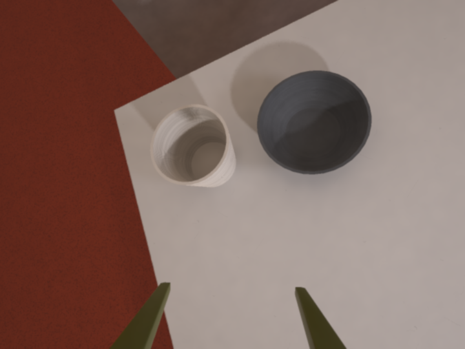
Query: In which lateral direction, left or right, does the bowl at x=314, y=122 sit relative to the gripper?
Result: right
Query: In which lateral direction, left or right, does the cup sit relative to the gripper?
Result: left
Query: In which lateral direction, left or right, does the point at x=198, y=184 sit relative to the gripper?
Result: left
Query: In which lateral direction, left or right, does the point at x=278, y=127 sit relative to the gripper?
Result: right
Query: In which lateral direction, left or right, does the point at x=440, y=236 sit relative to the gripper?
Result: right
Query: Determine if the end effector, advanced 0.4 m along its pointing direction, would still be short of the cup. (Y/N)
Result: N
